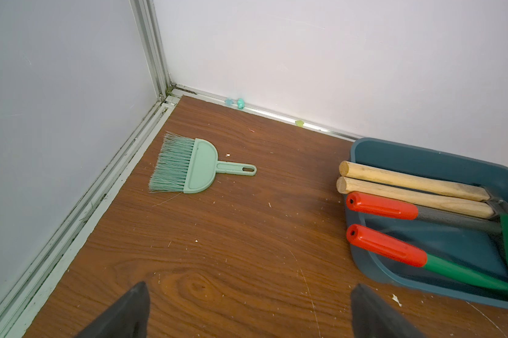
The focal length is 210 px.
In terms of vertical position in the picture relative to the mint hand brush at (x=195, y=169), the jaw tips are further down.
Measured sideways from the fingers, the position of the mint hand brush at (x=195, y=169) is 0.100 m to the left.
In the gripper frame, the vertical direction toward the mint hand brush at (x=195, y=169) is down.
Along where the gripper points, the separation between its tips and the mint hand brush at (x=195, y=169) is 0.294 m.
